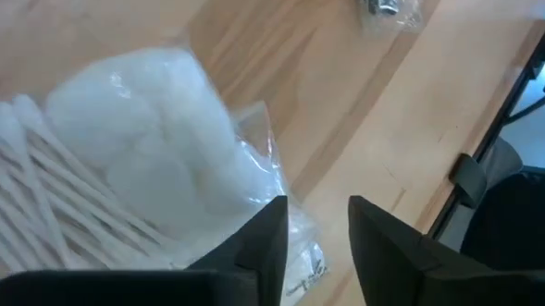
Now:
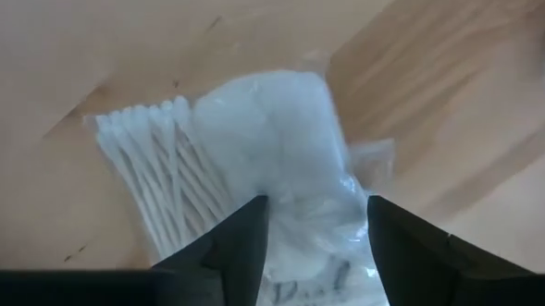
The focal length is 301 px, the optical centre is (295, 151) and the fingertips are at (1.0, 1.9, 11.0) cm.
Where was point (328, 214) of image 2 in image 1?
[229, 182]
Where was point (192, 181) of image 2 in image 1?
[63, 188]
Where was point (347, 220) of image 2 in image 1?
[250, 184]
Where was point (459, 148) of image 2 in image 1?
[319, 102]
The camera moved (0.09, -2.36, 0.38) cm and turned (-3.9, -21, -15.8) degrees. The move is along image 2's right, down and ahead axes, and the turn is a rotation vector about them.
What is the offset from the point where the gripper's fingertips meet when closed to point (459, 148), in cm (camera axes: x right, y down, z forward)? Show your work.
In image 1: (319, 102)
Lens distortion: small
Corrected for the turn = (319, 102) rotated by (3.9, 21, 15.8) degrees = (457, 100)
Disparity in y = 100 - 148 = -48 px
Pixels from centre = 100 - 151 = -51 px
Depth = (focal length * move down - pixels from centre * move ahead) / disparity = (301 * (-2.36) - (-51) * 0.38) / (-48) = (-710.36 - (-19.38)) / (-48) = -690.98 / (-48) = 14.4 cm
Right of the camera = (x - centre x) * depth / focal length = (459 - 295) * 14.4 / 301 = 7.8 cm
Down from the camera = (y - centre y) * depth / focal length = (148 - 151) * 14.4 / 301 = -0.1 cm
Offset = (right, down, depth) - fingertips = (7.8, -0.1, 14.4) - (1.0, 1.9, 11.0) = (6.8, -2.0, 3.4) cm
If I closed now, would that point be between the fingertips? no
